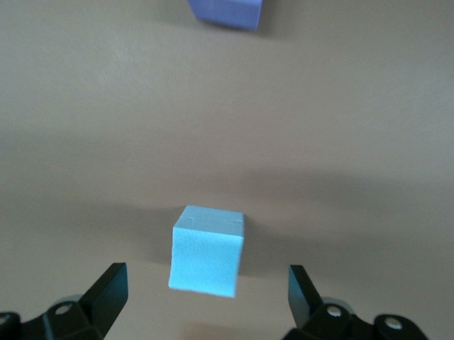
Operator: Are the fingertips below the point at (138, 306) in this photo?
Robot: no
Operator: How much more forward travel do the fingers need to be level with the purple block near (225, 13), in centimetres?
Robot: 8.4 cm
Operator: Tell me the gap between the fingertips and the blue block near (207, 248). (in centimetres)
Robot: 6.6 cm
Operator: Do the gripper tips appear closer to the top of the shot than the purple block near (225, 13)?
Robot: no
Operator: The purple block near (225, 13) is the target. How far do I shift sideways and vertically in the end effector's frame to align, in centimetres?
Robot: 0.9 cm right / 18.2 cm up
